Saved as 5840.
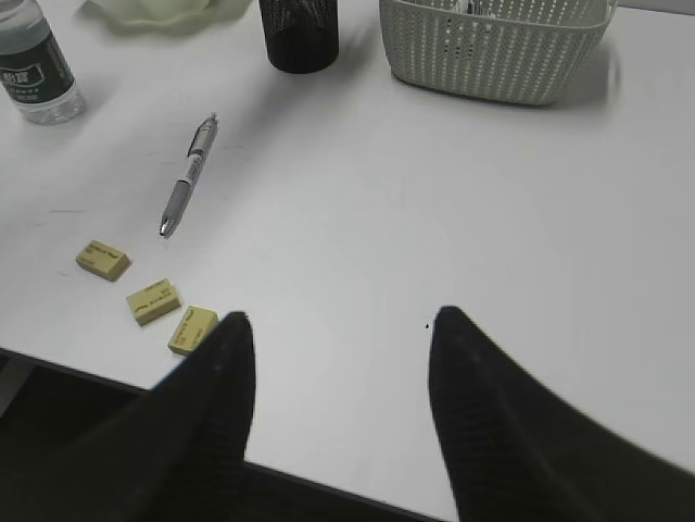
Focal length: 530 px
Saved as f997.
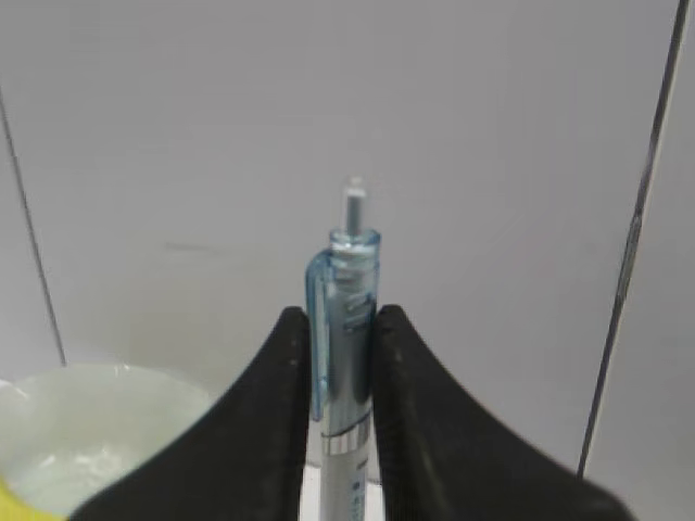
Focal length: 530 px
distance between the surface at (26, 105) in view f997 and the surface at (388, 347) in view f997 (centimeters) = 33.3
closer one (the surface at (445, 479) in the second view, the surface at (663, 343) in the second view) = surface at (445, 479) in the second view
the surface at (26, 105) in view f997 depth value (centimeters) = 33.6
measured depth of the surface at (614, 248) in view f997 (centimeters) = 26.3
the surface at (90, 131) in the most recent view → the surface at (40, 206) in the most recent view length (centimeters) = 7.6
